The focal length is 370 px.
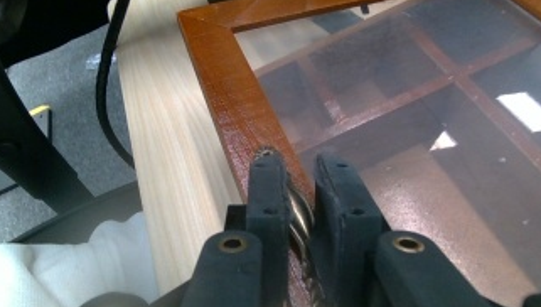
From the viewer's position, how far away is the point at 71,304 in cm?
29.9

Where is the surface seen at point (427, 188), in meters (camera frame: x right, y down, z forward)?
(0.071, 0.016, 0.166)

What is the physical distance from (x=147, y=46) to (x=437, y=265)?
35.8 cm

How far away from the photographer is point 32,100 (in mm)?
1505

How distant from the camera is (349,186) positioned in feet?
0.294

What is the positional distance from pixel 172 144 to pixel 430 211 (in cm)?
19.9

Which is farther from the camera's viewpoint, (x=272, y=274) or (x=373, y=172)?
(x=373, y=172)

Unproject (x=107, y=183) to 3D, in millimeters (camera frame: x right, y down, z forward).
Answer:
(-532, 96, 1180)

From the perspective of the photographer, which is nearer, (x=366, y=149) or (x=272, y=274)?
(x=272, y=274)

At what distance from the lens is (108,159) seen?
1.229 m

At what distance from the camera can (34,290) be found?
0.294 m

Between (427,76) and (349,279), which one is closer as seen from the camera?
(349,279)

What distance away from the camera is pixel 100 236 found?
1.170ft

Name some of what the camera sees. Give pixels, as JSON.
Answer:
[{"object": "small silvery metal clasp", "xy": [300, 221]}, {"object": "black cable", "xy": [105, 68]}, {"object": "glass", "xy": [449, 113]}]

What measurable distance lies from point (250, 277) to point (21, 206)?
1420 millimetres

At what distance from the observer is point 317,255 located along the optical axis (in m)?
0.095

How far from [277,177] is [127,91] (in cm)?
28.1

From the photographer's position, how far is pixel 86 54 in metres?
1.577
